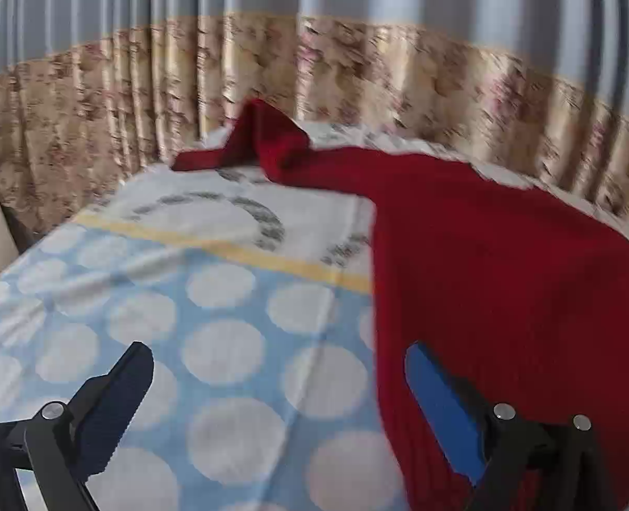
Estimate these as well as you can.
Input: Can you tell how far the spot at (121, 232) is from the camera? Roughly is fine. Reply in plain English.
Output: 257 millimetres, roughly.
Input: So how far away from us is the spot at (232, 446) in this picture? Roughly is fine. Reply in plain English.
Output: 131 millimetres from the camera.
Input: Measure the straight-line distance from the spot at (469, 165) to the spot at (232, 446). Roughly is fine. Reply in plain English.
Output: Roughly 502 millimetres in a straight line.
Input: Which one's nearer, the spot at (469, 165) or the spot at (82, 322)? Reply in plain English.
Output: The spot at (82, 322).
